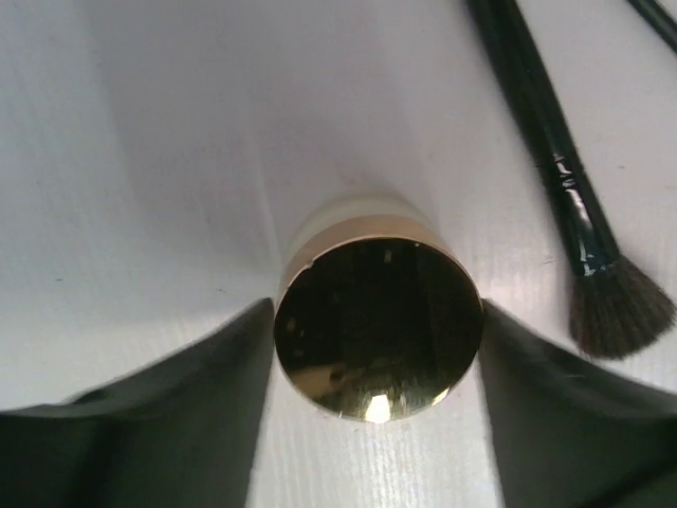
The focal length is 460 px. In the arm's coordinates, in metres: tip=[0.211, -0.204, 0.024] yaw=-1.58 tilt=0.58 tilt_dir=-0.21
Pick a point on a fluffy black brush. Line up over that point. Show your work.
Fluffy black brush: pixel (624, 311)
Going straight down, the gripper lands at: (374, 309)
Gap right in the picture: about 0.093 m
Gap up in the picture: about -0.009 m
Picture right, in the arm's axes = (cos(yaw), sin(yaw)) = (cos(-1.58), sin(-1.58)) = (-0.009, -1.000)
Picture up, in the arm's axes = (-sin(yaw), cos(yaw)) = (1.000, -0.009)
Move = gap right * picture right + gap up * picture up = 0.093 * (-0.009, -1.000) + (-0.009) * (1.000, -0.009) = (-0.010, -0.093) m
Target = tip + move = (0.211, -0.204) + (-0.010, -0.093) = (0.201, -0.297) m
Distance to move = sqrt((-0.010)^2 + (-0.093)^2) = 0.094 m
Lined up to begin with (within 0.02 m)? 0.094 >= 0.02, so no
